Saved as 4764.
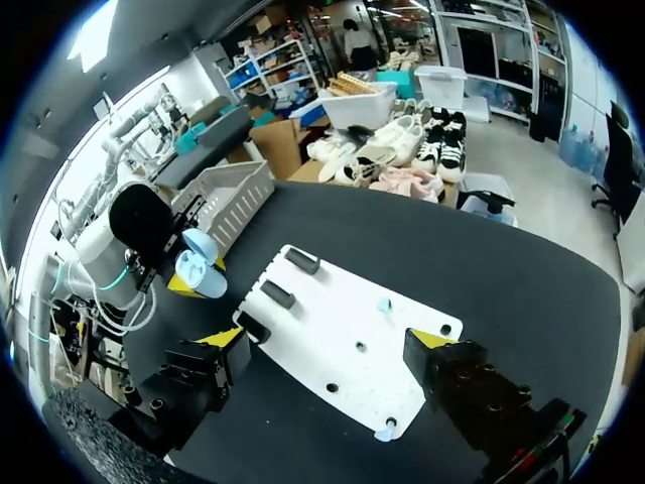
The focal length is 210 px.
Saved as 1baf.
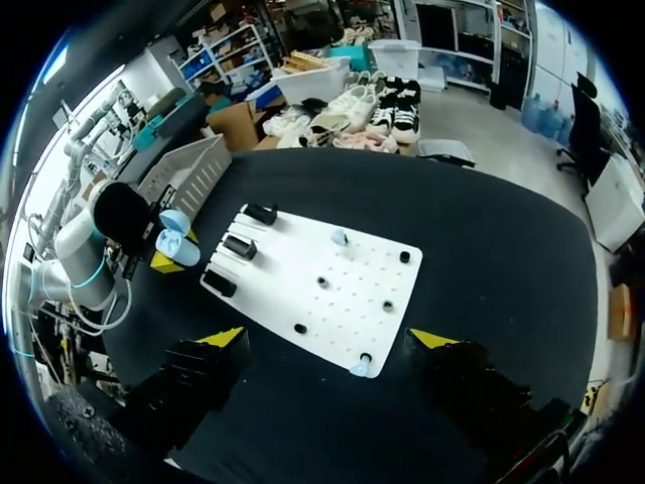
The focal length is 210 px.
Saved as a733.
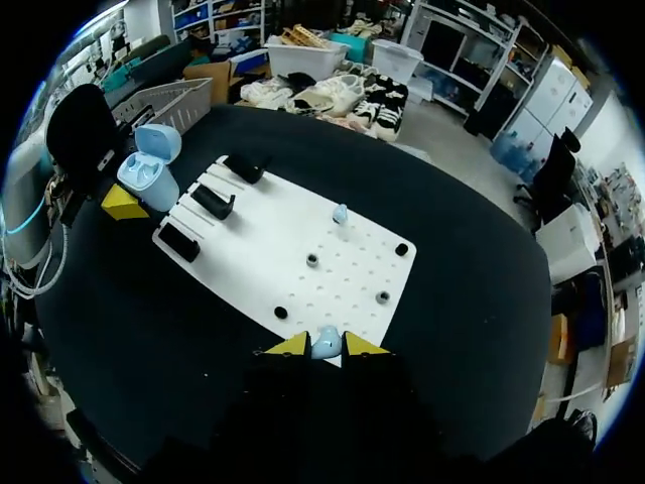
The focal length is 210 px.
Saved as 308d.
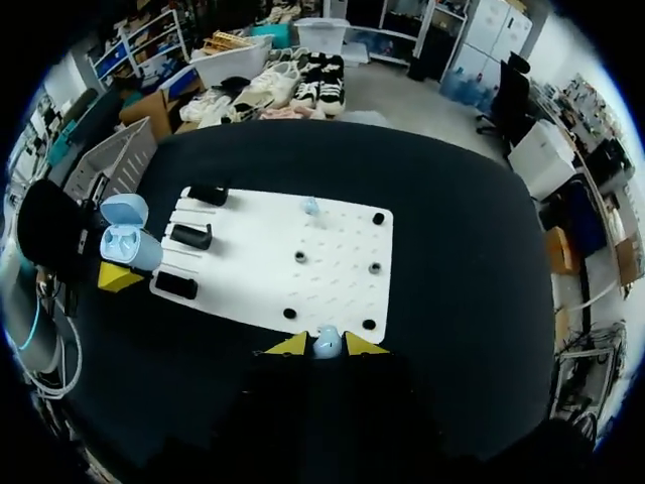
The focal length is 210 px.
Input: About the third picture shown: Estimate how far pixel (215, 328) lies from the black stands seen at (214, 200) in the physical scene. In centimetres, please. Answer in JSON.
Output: {"value_cm": 13.8}
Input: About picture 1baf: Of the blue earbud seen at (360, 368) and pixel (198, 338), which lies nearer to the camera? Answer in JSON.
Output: {"value": "blue earbud seen at (360, 368)"}
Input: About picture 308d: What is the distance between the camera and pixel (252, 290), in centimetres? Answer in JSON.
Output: {"value_cm": 21.7}
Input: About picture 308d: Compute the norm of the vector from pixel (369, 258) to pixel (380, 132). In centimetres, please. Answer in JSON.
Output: {"value_cm": 23.6}
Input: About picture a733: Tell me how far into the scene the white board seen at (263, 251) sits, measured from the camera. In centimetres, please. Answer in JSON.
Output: {"value_cm": 21.8}
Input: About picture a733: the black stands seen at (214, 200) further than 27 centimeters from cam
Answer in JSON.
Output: {"value": false}
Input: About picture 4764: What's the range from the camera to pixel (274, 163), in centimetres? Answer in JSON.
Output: {"value_cm": 156.3}
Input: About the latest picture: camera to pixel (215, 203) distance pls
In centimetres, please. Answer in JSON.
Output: {"value_cm": 23.9}
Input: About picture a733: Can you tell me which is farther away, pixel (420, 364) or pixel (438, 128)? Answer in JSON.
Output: {"value": "pixel (438, 128)"}
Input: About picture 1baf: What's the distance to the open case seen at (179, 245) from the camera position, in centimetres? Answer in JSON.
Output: {"value_cm": 15.3}
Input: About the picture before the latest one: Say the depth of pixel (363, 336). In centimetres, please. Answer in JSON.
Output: {"value_cm": 19.6}
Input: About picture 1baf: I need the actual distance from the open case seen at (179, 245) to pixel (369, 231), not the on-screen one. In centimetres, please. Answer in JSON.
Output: {"value_cm": 22.5}
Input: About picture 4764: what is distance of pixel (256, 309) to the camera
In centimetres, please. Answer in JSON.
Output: {"value_cm": 30.9}
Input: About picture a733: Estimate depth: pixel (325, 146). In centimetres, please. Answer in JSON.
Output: {"value_cm": 30.5}
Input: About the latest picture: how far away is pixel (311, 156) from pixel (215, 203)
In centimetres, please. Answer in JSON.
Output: {"value_cm": 15.3}
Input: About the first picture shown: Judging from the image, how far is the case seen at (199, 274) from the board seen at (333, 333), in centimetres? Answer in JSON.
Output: {"value_cm": 17.5}
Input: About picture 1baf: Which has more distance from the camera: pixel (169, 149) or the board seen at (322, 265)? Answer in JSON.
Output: {"value": "pixel (169, 149)"}
